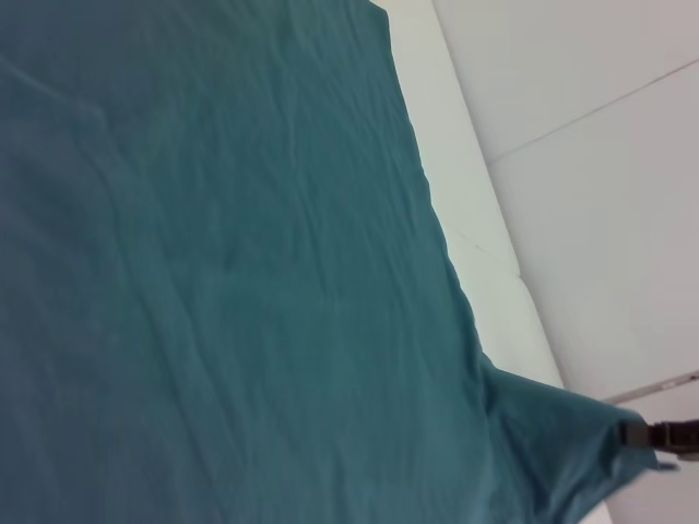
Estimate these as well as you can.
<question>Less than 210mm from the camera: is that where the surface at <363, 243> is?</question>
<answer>No.</answer>
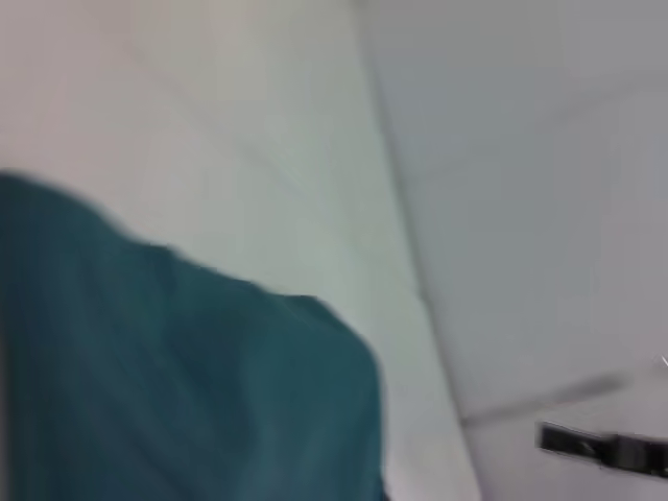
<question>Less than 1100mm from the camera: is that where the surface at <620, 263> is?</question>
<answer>Yes.</answer>
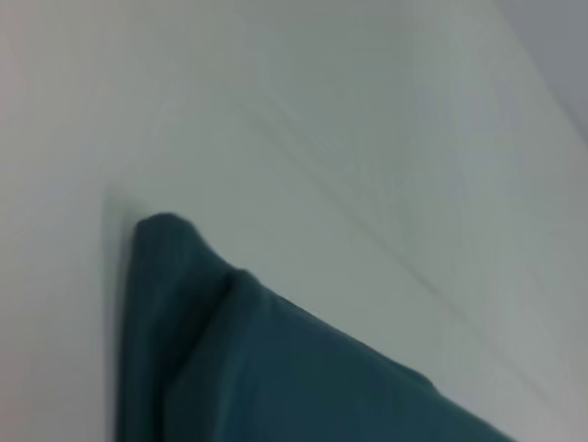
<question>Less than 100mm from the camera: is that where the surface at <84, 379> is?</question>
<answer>No.</answer>
